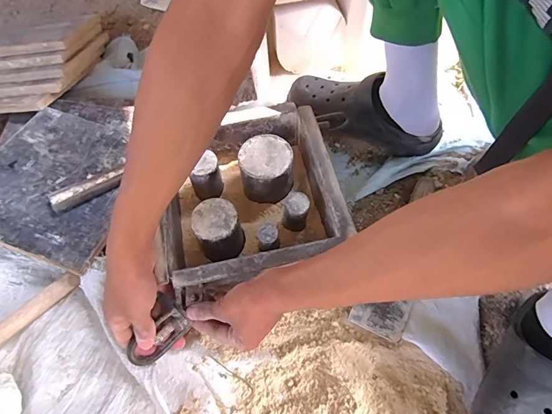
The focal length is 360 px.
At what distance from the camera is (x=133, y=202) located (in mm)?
351

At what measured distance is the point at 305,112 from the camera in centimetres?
52.9

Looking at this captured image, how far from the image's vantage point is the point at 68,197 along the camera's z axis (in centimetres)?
52.4

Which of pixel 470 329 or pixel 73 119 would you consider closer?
pixel 470 329

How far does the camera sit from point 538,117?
1.091 feet

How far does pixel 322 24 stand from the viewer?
24.71 inches

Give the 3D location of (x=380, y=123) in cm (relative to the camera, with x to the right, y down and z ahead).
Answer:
(17.1, -13.6, 59.4)

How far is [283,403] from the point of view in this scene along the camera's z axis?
44.0cm

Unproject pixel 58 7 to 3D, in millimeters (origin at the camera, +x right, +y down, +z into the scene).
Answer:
(-578, -530, 965)

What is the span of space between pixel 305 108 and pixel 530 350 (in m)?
0.39

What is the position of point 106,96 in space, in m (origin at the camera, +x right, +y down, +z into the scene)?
(-0.334, -0.218, 0.717)

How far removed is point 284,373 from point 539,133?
382mm

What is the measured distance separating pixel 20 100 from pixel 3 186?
0.631 feet

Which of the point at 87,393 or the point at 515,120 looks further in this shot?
the point at 87,393

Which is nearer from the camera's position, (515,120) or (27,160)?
(515,120)

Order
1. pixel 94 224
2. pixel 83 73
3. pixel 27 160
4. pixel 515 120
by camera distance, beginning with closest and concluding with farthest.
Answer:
pixel 515 120, pixel 94 224, pixel 27 160, pixel 83 73

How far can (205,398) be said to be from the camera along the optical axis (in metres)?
0.44

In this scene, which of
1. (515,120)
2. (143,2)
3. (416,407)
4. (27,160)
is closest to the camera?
(515,120)

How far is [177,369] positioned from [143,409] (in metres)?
0.06

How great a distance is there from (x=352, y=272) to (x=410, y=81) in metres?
0.36

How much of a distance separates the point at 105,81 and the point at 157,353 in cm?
57.3

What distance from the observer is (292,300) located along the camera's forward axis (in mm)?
343

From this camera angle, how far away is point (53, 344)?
1.574 feet
